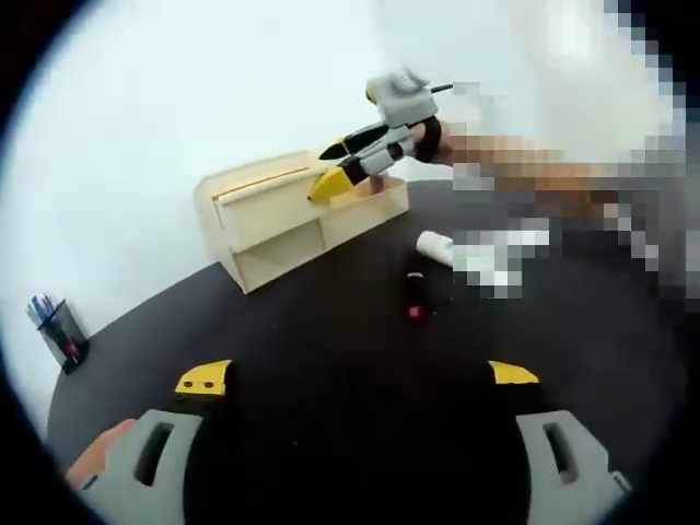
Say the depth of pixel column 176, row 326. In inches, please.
8.5 in
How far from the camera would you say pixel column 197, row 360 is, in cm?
16.3 cm
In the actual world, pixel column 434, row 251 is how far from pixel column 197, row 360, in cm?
26.0 cm
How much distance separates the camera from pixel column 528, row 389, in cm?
6.5 cm
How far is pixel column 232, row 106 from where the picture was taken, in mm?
345 mm
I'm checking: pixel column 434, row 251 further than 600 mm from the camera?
no
